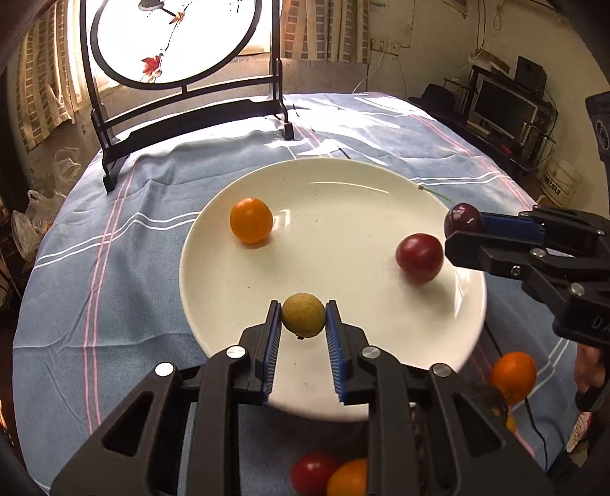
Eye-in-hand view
How wide is the small orange fruit at pixel (251, 220) from the gripper's point of view? Tell me briefly.
Something like 3.9 centimeters.
Between the dark cherry and the small orange fruit at pixel (251, 220), what's closest to the camera? Tell me briefly.
the dark cherry
Seen from the camera, which is farther off, the dark red plum or the small yellow-green fruit at pixel (303, 320)? Answer in a sentence.
That would be the dark red plum.
